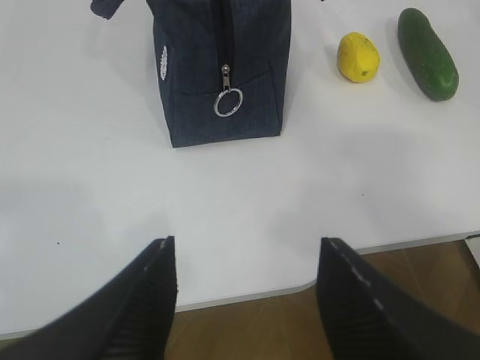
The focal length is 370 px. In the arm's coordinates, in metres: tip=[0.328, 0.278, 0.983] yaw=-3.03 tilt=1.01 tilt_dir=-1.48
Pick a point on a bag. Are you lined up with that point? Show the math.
Bag: pixel (218, 75)
Going straight down, the gripper lands: below the picture
Error right in the picture ≈ -0.021 m
Error up in the picture ≈ 0.242 m
Picture right, in the arm's axes = (cos(yaw), sin(yaw)) = (cos(-3.03), sin(-3.03)) = (-0.994, -0.111)
Picture up, in the arm's axes = (-sin(yaw), cos(yaw)) = (0.111, -0.994)
Move = error right · picture right + error up · picture up = -0.021 · (-0.994, -0.111) + 0.242 · (0.111, -0.994) = (0.048, -0.238) m
New position = tip + move = (0.328, 0.278) + (0.048, -0.238) = (0.376, 0.040) m
Length of the move = √(0.048² + (-0.238)²) = 0.243 m
Lined up (within 0.02 m)? 0.243 ≥ 0.02, so no
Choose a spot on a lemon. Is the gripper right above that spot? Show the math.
Lemon: pixel (358, 57)
Going straight down, the gripper lands: below the picture
Error right in the picture ≈ 0.148 m
Error up in the picture ≈ 0.346 m
Picture right, in the arm's axes = (cos(yaw), sin(yaw)) = (cos(-3.03), sin(-3.03)) = (-0.994, -0.111)
Picture up, in the arm's axes = (-sin(yaw), cos(yaw)) = (0.111, -0.994)
Move = error right · picture right + error up · picture up = 0.148 · (-0.994, -0.111) + 0.346 · (0.111, -0.994) = (-0.109, -0.360) m
New position = tip + move = (0.328, 0.278) + (-0.109, -0.360) = (0.219, -0.082) m
Length of the move = √((-0.109)² + (-0.360)²) = 0.376 m
Lined up (within 0.02 m)? 0.376 ≥ 0.02, so no
